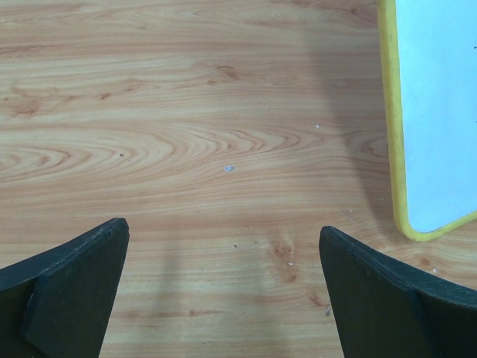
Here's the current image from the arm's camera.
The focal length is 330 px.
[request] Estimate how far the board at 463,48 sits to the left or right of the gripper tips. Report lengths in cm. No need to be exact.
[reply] right: 11 cm
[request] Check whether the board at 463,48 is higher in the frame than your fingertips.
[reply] yes
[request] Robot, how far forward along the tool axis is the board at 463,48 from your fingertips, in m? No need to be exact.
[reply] 0.07 m
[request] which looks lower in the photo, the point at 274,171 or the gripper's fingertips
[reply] the gripper's fingertips
